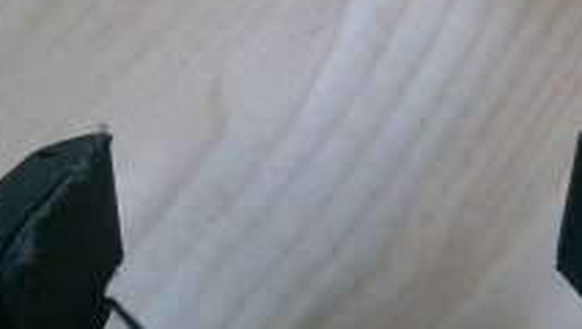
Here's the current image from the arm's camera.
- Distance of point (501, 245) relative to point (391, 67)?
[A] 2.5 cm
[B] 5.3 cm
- [B] 5.3 cm
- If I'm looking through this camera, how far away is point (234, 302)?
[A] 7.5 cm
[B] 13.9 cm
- [B] 13.9 cm
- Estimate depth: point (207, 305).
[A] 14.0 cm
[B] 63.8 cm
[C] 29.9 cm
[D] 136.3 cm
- [A] 14.0 cm
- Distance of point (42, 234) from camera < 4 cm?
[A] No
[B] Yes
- [A] No
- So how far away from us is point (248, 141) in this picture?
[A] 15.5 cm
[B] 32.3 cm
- [A] 15.5 cm
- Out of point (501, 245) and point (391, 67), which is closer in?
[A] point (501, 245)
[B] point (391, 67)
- [A] point (501, 245)
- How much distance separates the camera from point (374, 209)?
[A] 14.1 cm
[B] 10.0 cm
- [A] 14.1 cm
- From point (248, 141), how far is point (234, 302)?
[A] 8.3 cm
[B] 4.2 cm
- [B] 4.2 cm
